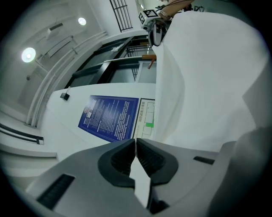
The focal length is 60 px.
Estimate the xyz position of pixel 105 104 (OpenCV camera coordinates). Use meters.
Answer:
(-0.213, -0.020, 0.439)

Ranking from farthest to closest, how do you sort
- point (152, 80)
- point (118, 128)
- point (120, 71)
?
1. point (120, 71)
2. point (152, 80)
3. point (118, 128)

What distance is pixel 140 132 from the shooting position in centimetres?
32.8

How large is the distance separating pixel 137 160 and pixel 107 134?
8.80 inches

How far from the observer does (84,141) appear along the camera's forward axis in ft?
1.193

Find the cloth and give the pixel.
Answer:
(212, 77)

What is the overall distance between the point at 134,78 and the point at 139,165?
3.830 ft

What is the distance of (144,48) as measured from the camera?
1.421 m

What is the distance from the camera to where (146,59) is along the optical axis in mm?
1076

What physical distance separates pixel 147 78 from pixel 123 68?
72.1cm

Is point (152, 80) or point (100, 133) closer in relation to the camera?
point (100, 133)

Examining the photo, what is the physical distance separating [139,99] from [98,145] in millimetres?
397

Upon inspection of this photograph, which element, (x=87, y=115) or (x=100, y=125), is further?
(x=87, y=115)

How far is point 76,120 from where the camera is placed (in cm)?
44.8

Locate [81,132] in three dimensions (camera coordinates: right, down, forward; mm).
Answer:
(-422, 200, 393)

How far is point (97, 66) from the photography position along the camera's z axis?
134.8cm

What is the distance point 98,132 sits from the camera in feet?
1.201

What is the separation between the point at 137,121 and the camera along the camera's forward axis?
35.2 centimetres
